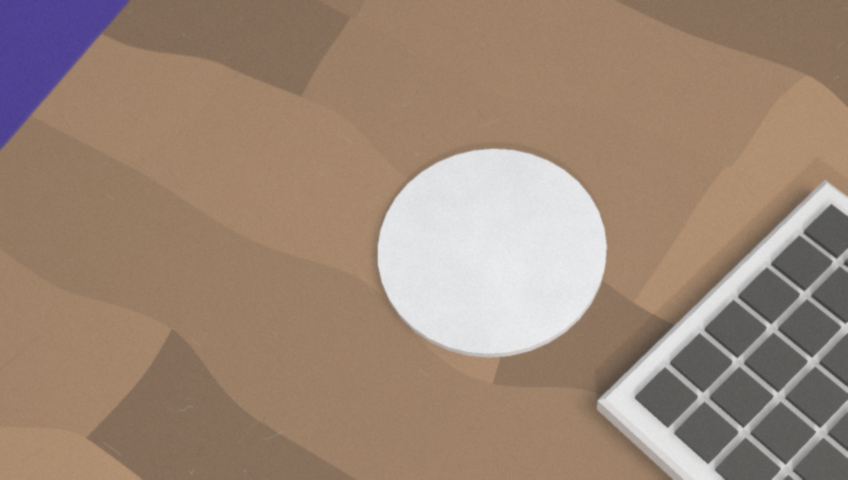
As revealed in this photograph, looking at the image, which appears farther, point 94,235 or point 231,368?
point 94,235

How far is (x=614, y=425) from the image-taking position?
45.2 cm

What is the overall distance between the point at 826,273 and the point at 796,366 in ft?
0.137

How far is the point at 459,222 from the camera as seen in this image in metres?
0.495

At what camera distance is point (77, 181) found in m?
0.529

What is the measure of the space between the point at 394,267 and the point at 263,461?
93mm

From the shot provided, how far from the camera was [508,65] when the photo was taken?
0.533m

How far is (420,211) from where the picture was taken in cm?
50.0

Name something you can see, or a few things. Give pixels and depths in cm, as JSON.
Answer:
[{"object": "coaster", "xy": [492, 253], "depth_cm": 48.7}]

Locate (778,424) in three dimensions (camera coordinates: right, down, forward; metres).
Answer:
(0.126, 0.066, 0.430)

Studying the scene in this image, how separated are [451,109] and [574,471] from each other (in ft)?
0.553

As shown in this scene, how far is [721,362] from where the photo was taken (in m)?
0.443

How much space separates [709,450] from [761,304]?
2.40 inches

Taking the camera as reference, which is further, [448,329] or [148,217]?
[148,217]

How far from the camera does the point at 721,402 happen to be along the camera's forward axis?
43.6 centimetres

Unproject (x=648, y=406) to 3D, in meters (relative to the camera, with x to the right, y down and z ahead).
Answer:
(0.082, 0.061, 0.438)

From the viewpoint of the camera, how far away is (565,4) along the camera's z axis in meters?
0.545

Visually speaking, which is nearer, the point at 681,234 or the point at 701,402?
the point at 701,402
